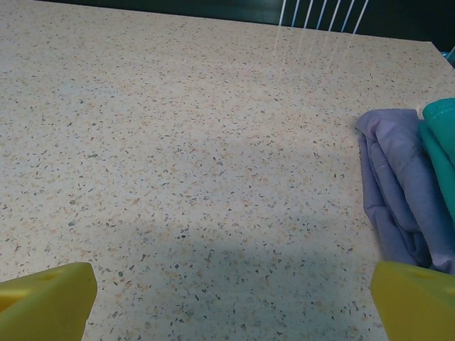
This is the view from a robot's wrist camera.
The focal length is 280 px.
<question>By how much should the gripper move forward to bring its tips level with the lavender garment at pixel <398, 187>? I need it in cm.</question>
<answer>about 9.6 centimeters</answer>
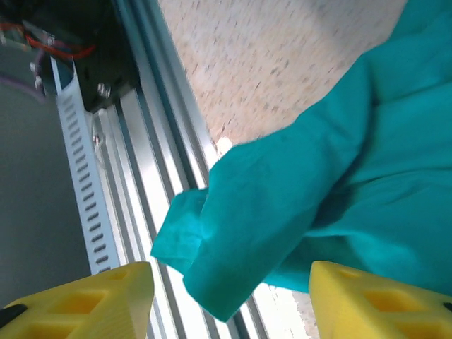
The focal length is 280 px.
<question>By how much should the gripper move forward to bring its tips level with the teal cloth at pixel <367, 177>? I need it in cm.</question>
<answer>about 5.7 centimeters</answer>
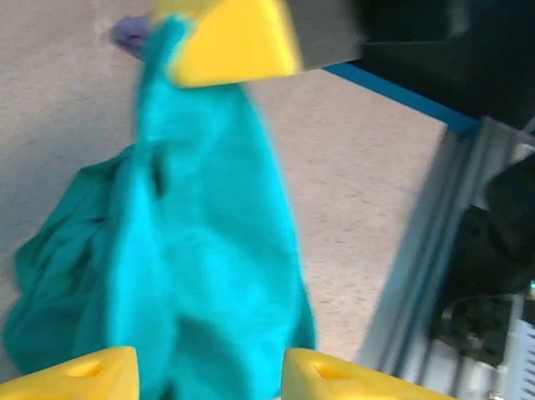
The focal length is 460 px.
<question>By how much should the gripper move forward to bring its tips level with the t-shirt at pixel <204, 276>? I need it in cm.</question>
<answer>about 5.9 centimeters</answer>
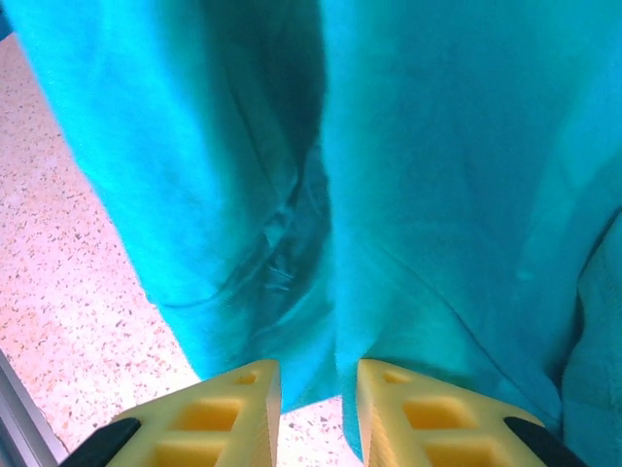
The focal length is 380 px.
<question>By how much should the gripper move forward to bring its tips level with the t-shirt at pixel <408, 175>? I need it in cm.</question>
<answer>about 0.6 centimeters</answer>
